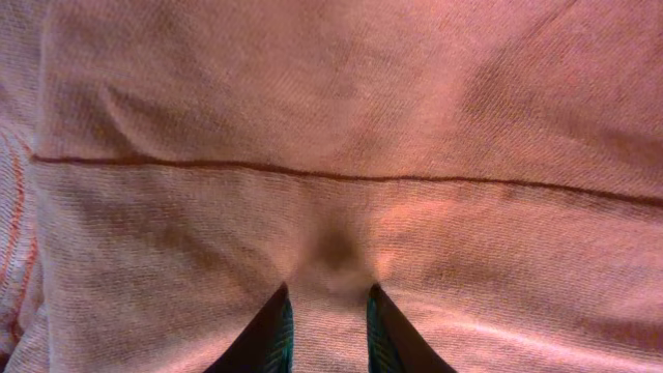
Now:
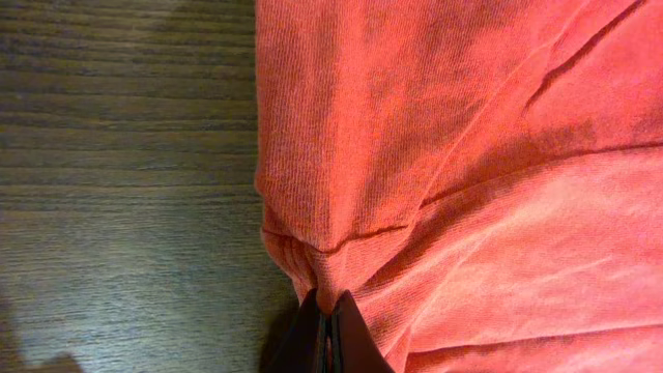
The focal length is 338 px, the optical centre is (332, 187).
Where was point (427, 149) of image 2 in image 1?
out of view
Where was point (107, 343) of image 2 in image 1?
out of view
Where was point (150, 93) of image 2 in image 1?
out of view
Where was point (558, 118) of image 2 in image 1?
out of view
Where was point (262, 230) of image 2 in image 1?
out of view
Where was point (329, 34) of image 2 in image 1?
out of view
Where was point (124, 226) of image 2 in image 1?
out of view
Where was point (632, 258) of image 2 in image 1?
out of view
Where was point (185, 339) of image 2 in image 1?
out of view
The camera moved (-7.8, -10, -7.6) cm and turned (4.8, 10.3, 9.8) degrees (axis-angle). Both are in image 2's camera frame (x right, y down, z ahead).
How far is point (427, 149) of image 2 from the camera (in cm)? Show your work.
In image 1: out of view, so can't triangulate
Estimated depth ~ 12.6 cm
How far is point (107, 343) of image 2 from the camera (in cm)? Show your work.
In image 1: out of view, so can't triangulate
Estimated depth ~ 13.1 cm
